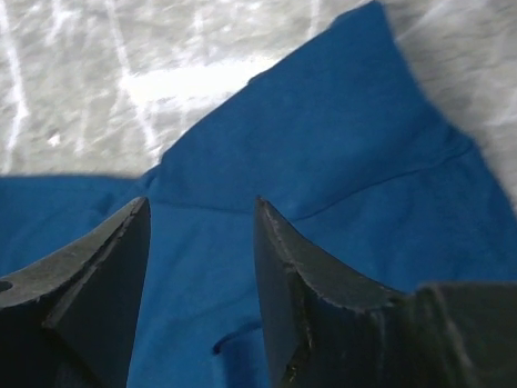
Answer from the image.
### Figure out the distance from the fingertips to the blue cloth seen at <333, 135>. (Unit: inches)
4.1 in.

